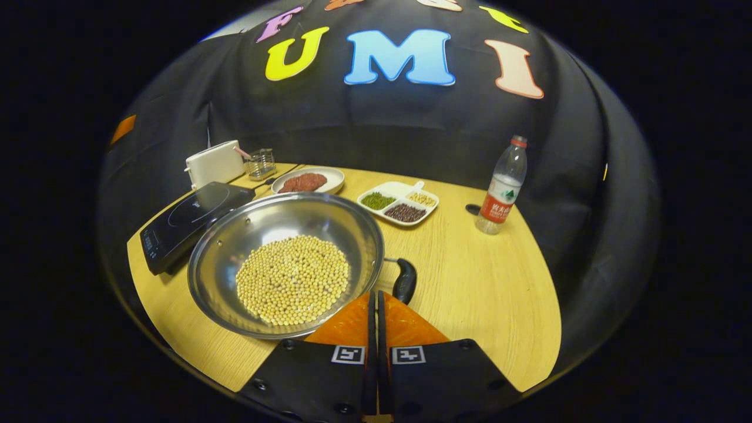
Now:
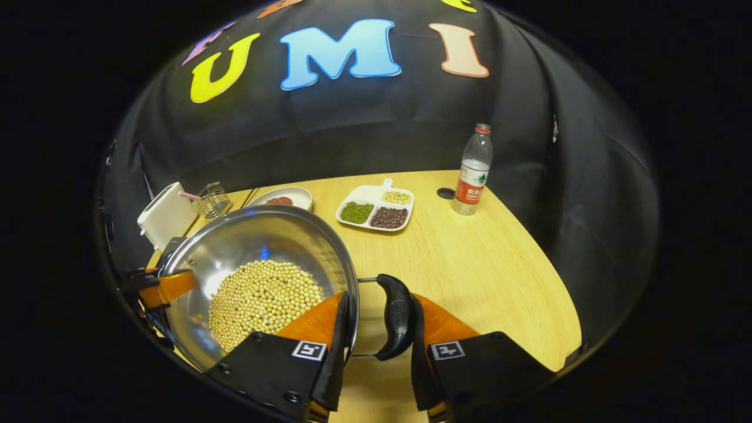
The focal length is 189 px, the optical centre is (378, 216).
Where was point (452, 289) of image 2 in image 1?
[432, 297]
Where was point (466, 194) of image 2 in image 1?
[490, 210]
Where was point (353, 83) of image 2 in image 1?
[409, 87]
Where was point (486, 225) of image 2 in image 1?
[503, 249]
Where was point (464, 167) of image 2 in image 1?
[494, 180]
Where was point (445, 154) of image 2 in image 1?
[485, 171]
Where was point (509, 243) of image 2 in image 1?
[521, 271]
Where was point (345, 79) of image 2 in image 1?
[401, 82]
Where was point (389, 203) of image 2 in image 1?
[412, 202]
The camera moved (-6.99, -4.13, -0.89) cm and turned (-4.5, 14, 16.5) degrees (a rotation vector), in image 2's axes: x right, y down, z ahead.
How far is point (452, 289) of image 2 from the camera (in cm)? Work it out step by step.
Match in image 1: (432, 297)
Lens distortion: too large to triangulate
Estimated depth ≈ 25.6 cm
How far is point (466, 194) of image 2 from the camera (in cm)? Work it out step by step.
Match in image 1: (490, 210)
Lens distortion: too large to triangulate
Estimated depth ≈ 36.9 cm
